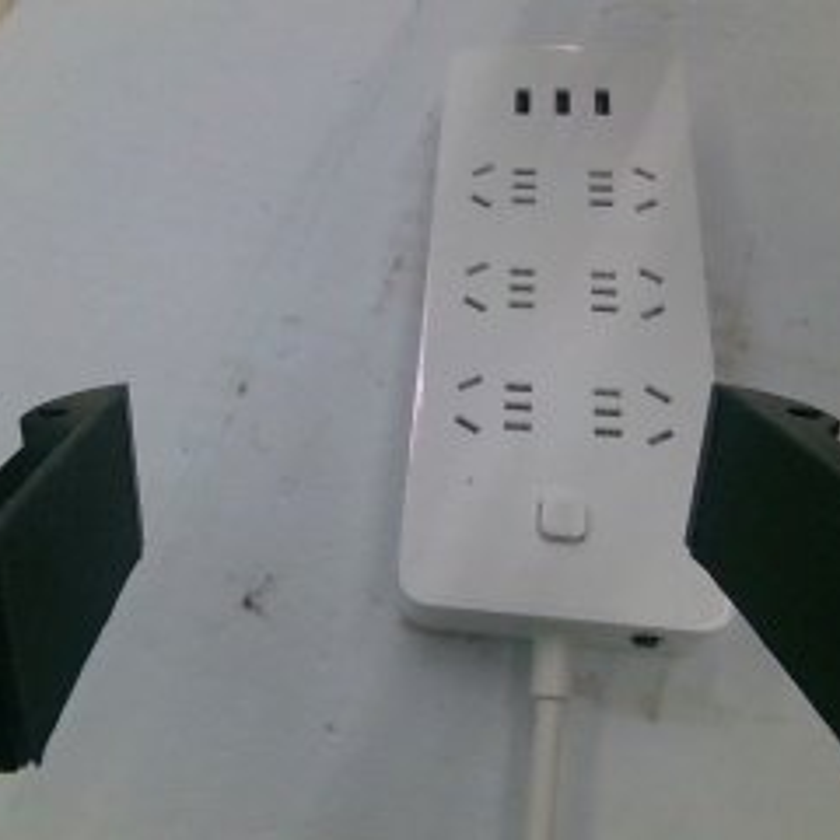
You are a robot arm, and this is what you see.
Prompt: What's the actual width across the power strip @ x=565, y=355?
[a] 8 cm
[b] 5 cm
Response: [a]

